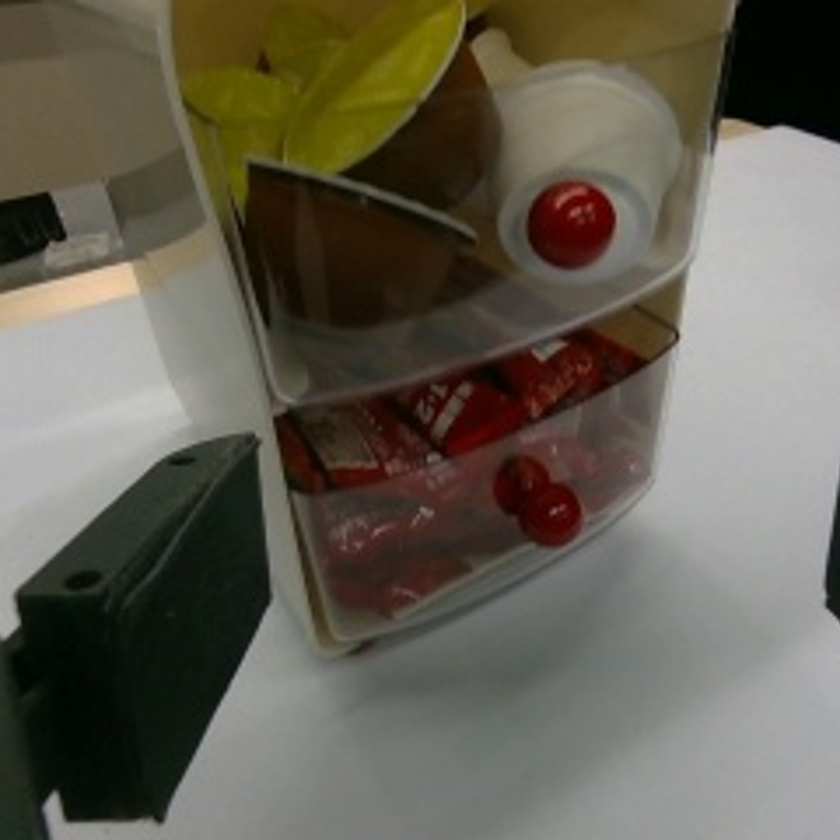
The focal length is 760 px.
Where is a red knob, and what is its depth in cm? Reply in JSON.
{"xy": [572, 222], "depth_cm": 14.3}
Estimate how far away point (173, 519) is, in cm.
7.6
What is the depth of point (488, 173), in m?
0.150
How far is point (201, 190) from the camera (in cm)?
12.8
